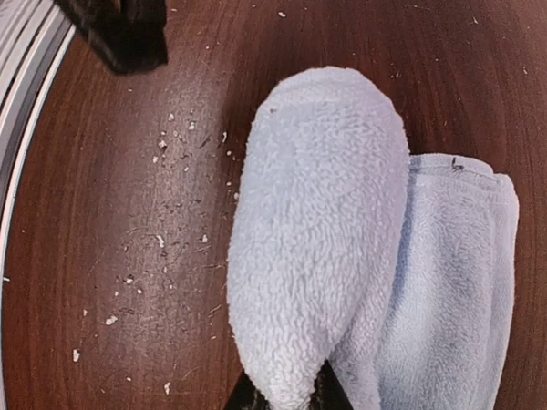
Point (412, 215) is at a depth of 11.6 cm.
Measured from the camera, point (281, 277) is 6.6 cm away.
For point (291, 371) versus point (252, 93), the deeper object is point (252, 93).
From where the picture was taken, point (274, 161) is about 7.4 cm away.
